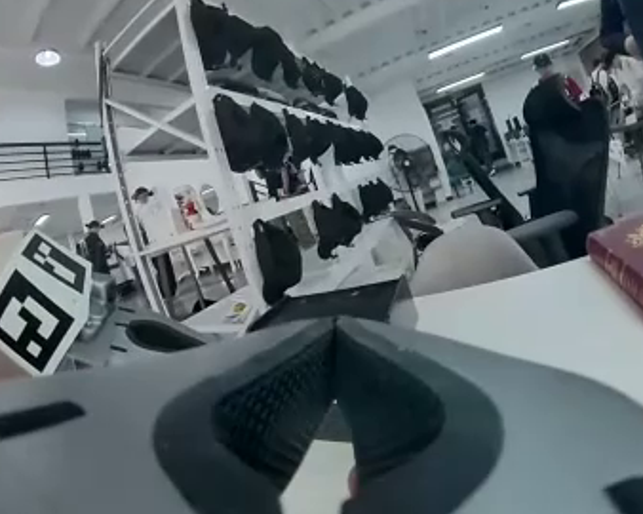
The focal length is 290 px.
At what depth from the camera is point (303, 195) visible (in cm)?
116.7

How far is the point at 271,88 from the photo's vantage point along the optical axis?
4.107 feet

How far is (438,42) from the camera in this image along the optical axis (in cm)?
334.6

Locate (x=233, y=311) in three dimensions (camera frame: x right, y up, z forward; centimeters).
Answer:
(-32.2, -20.6, 106.5)

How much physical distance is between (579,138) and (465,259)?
592 millimetres

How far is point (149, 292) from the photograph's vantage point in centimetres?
110.5

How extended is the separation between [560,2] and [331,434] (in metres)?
5.370

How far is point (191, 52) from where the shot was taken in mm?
704

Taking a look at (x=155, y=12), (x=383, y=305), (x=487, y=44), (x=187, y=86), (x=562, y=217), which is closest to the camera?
(x=383, y=305)

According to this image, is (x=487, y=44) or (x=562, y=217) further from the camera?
(x=487, y=44)

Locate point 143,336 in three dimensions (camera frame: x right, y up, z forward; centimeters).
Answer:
(-15.6, -7.6, 24.1)

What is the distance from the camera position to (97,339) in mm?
191

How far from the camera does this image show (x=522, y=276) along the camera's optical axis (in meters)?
0.442

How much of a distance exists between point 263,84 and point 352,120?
1.210 metres

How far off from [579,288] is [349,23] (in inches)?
133.03

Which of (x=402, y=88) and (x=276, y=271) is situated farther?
(x=402, y=88)

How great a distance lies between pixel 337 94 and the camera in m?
1.694

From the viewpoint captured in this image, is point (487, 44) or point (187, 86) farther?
point (487, 44)

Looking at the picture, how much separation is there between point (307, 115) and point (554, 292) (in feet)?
4.101

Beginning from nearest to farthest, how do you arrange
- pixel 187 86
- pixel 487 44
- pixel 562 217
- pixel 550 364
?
pixel 550 364, pixel 562 217, pixel 187 86, pixel 487 44

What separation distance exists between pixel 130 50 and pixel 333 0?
7.641 feet

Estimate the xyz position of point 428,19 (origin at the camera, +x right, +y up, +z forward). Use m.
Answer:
(1.405, 2.980, 2.711)

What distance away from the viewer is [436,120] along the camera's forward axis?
3868 millimetres
